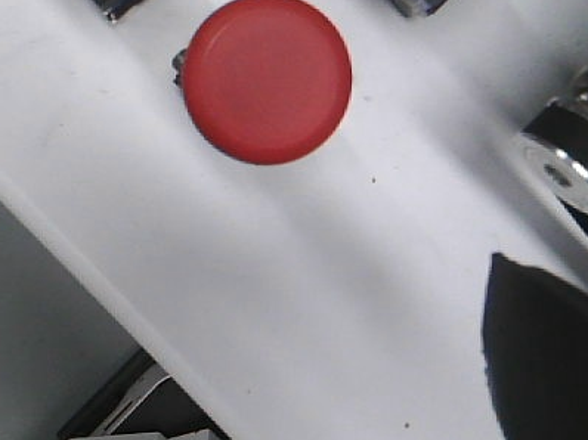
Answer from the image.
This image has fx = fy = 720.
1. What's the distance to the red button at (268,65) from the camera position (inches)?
Around 6.3 in
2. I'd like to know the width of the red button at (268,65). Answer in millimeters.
Around 38 mm
